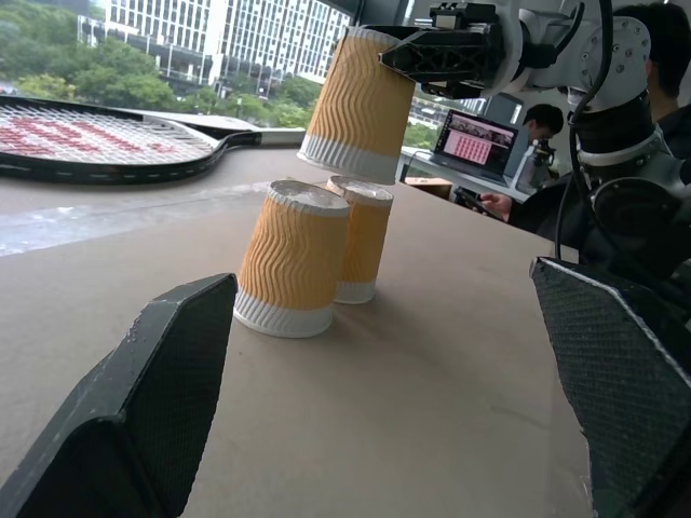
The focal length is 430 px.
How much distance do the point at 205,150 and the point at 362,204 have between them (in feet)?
1.21

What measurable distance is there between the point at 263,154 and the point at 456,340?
0.52 meters

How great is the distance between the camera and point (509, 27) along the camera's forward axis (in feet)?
0.97

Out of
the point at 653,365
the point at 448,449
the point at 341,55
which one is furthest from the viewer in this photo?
the point at 341,55

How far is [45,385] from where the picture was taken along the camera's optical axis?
0.19 m

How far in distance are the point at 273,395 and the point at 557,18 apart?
1.102ft

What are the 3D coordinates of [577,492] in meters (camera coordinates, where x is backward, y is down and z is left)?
(-0.218, 0.122, -0.121)

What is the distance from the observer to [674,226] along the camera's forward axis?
387 millimetres

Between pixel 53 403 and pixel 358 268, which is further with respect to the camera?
pixel 358 268

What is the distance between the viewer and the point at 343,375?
10.02 inches

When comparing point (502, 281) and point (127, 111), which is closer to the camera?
point (502, 281)

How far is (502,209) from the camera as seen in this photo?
957 mm

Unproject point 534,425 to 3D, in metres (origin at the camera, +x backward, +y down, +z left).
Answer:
(-0.260, 0.103, -0.117)

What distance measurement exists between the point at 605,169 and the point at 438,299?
0.631ft

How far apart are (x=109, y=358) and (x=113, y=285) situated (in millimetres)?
233

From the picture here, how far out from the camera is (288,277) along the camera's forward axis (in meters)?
0.27

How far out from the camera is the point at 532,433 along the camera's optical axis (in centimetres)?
25.3

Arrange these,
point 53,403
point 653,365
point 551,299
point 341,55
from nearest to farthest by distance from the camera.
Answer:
point 653,365, point 551,299, point 53,403, point 341,55

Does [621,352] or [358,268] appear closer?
[621,352]

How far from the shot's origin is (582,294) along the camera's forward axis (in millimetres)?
81

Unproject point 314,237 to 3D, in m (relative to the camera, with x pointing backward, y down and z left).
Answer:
(-0.263, -0.013, 0.018)

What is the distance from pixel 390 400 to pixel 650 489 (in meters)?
0.19

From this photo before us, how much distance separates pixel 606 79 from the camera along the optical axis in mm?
334
